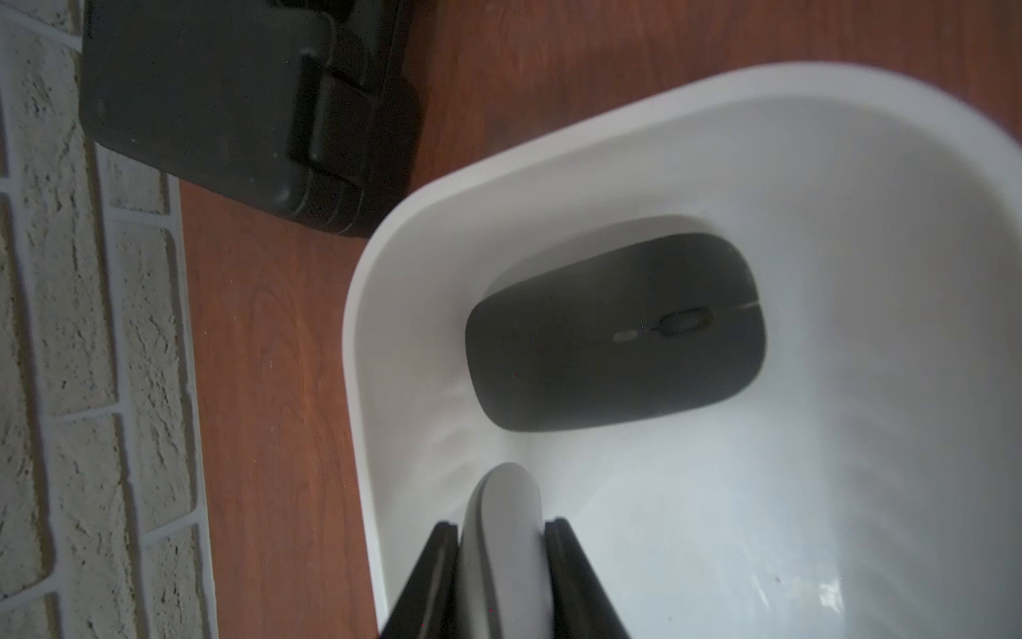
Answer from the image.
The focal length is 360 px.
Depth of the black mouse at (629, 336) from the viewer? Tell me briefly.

In camera coordinates, the black mouse at (629, 336) has a depth of 12.6 cm.

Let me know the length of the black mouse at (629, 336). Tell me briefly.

Tip to tip, the black mouse at (629, 336) measures about 10.9 cm.

